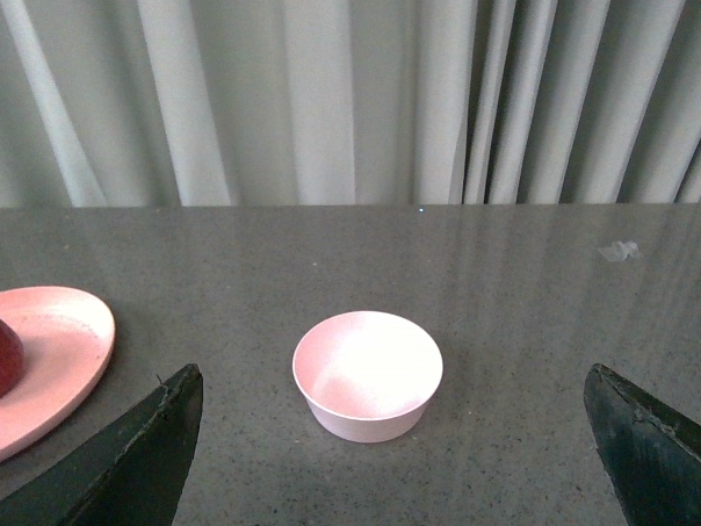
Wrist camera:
### Tell me if the spot at pixel (520, 505) is beyond 0.2 metres from the camera.
yes

### Tell me if the spot at pixel (347, 439) is beyond 0.3 metres from the camera.
yes

### Tell me if the spot at pixel (2, 381) is beyond 0.18 metres from the camera.
yes

### Tell me if the spot at pixel (24, 310) is beyond 0.3 metres from the camera.
yes

### Tell me if the spot at pixel (518, 383) is beyond 0.8 metres from the camera.
no

### Tell me if the spot at pixel (253, 204) is beyond 1.9 metres from the camera.
no

### Say the depth of the spot at pixel (580, 110). [meters] Just the number.
0.620

